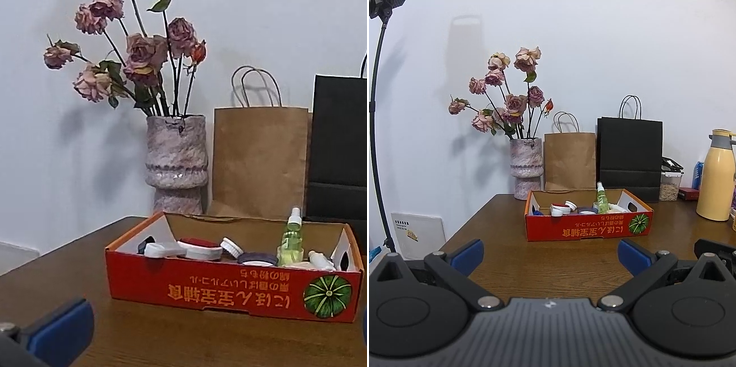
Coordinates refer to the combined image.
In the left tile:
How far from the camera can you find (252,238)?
71.1 cm

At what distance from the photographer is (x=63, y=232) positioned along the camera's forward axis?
115.1 centimetres

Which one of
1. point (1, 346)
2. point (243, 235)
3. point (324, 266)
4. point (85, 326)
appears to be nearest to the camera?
point (1, 346)

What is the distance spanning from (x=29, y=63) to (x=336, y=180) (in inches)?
35.29

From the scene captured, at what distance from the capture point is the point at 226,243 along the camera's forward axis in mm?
691

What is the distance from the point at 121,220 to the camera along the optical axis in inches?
38.34

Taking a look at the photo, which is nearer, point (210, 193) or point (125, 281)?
point (125, 281)

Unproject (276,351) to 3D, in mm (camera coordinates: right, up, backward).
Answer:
(98, -181, -412)

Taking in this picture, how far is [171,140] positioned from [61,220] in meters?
0.493

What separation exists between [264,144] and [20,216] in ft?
2.616

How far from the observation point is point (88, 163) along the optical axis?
1077mm

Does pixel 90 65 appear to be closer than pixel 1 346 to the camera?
No

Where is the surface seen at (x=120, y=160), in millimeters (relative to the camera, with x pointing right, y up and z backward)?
(-160, 59, -1035)

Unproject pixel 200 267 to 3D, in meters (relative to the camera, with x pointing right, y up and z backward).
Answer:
(0.020, -0.104, -0.501)

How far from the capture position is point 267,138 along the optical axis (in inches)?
31.91

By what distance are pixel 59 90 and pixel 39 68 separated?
104 mm

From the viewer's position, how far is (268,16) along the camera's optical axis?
830 millimetres

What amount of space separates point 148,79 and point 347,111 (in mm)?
374

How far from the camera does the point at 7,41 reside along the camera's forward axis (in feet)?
3.744

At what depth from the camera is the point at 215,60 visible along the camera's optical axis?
2.940 ft

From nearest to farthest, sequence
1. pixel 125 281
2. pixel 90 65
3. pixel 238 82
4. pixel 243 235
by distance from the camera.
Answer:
pixel 125 281
pixel 243 235
pixel 90 65
pixel 238 82

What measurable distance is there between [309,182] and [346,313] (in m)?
0.328

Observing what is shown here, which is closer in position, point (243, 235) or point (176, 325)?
point (176, 325)
